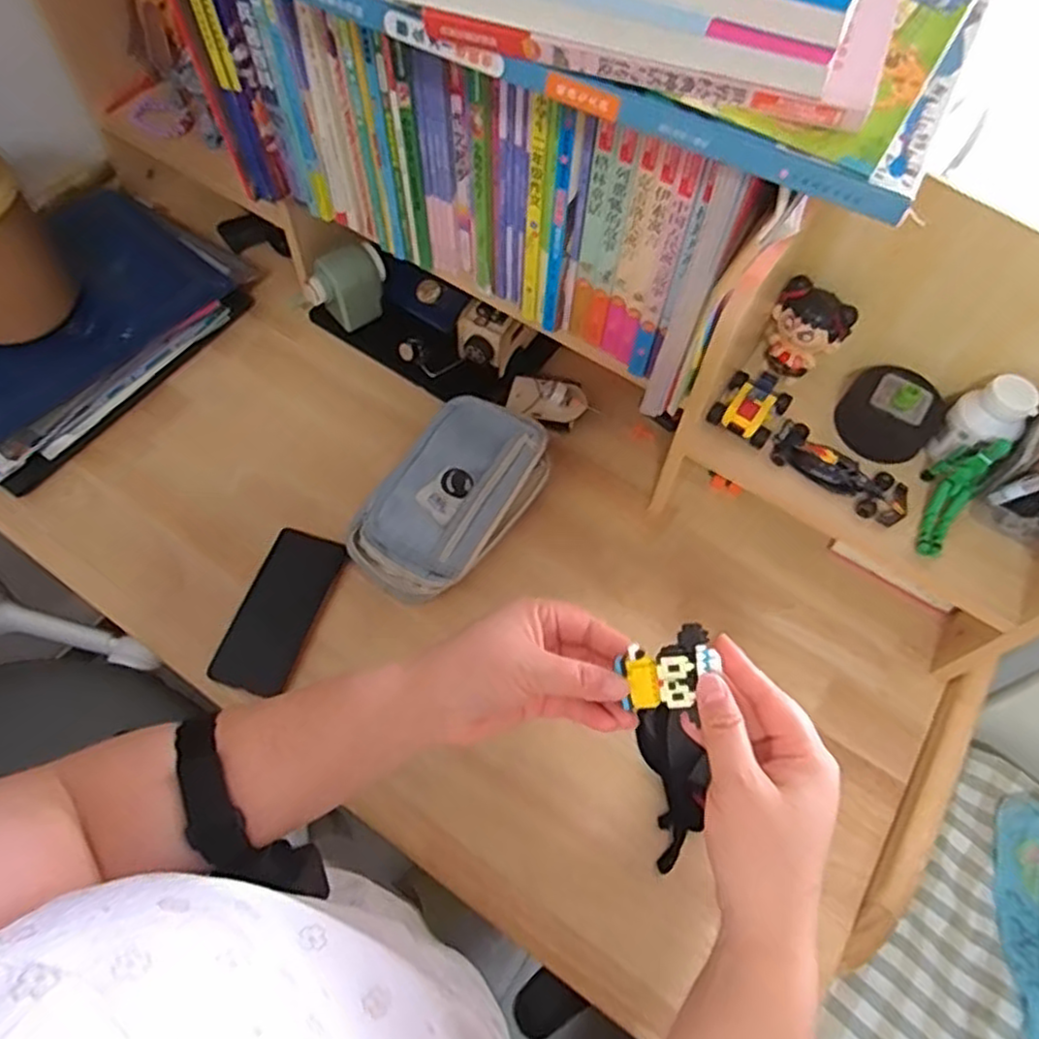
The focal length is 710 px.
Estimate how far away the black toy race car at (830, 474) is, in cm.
61.9
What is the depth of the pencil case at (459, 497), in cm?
71.4
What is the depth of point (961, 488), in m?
0.581
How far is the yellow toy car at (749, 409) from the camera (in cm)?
64.7
